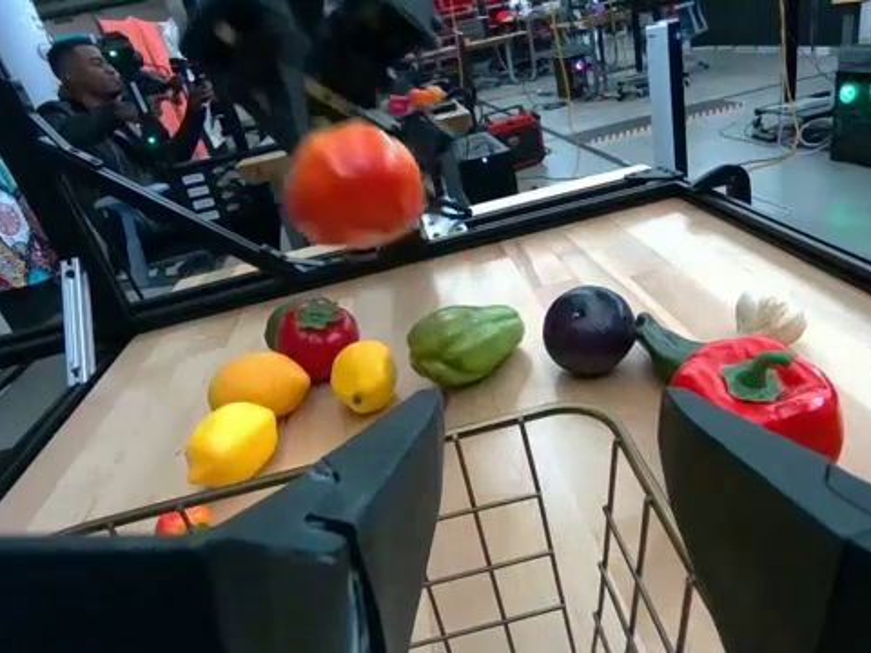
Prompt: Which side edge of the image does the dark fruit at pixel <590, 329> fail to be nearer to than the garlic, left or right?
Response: Right.

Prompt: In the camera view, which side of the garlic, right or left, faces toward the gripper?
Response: Left.

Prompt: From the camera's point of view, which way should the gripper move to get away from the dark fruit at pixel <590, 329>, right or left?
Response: Left.

